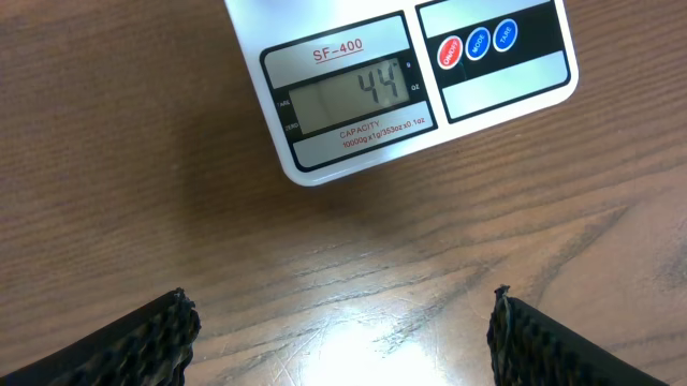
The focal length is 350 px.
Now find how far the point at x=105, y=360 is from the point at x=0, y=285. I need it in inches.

Close to 5.2 inches.

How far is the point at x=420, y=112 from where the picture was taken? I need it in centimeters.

About 15.9 centimeters from the camera.

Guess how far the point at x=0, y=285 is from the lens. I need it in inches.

The depth is 5.9 inches.

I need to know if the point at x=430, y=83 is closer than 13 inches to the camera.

yes

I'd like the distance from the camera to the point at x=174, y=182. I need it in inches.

Looks like 6.3 inches.

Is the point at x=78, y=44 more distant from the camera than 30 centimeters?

no

